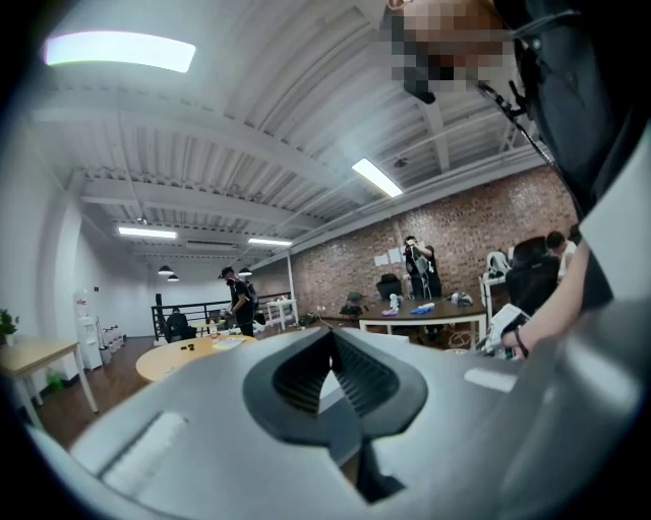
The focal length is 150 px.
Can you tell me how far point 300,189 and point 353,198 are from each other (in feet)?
3.243

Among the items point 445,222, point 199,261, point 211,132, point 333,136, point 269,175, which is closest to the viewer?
point 211,132

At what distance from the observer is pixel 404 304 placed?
1616 mm

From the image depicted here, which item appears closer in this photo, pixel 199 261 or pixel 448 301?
pixel 448 301

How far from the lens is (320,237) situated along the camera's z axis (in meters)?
4.370

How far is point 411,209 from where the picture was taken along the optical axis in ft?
9.469

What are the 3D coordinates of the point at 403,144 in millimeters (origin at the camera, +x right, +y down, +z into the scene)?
(1127, -1608, 1851)

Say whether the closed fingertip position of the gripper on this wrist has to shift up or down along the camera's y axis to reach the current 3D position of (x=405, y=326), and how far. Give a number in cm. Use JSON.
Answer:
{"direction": "down", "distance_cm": 126.6}

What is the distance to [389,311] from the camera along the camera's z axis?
1.391 metres

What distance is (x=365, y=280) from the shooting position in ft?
11.309

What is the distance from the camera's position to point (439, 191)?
2.471 m

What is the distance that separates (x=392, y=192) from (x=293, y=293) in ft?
13.401

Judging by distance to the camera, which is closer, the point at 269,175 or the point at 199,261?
the point at 269,175

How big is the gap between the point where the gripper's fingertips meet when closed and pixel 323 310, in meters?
4.358

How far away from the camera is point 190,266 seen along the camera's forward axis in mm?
3671

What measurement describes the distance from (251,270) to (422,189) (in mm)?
5629

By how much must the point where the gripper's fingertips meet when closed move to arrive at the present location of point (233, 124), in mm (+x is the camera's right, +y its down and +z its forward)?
(-946, -1359, 1023)

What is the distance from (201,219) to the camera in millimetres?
2872

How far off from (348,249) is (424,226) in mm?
1811

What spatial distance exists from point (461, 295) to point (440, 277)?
171.7 centimetres

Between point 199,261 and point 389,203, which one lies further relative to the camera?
point 199,261

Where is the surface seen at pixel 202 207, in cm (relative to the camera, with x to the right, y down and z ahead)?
(-200.0, -74.6, 204.8)

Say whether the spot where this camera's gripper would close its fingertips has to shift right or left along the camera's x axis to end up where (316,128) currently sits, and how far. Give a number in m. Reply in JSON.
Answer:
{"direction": "left", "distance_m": 0.123}

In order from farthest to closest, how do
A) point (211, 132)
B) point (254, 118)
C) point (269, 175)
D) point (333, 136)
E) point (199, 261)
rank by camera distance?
point (199, 261), point (269, 175), point (333, 136), point (254, 118), point (211, 132)

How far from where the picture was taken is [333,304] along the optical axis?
3.989 m

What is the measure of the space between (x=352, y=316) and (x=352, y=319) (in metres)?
0.077

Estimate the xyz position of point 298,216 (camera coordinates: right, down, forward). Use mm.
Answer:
(-659, -868, 3528)
